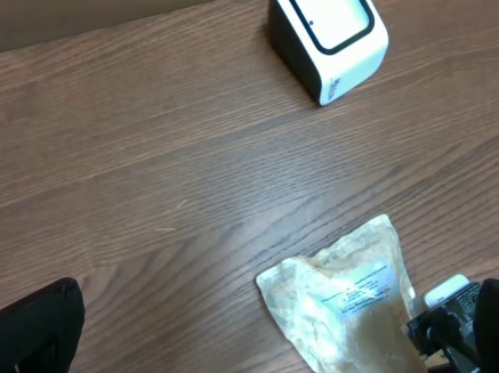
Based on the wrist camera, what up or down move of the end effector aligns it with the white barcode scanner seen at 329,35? up 3.1 cm
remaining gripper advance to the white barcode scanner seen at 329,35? 30.1 cm
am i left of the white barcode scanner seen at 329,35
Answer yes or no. yes
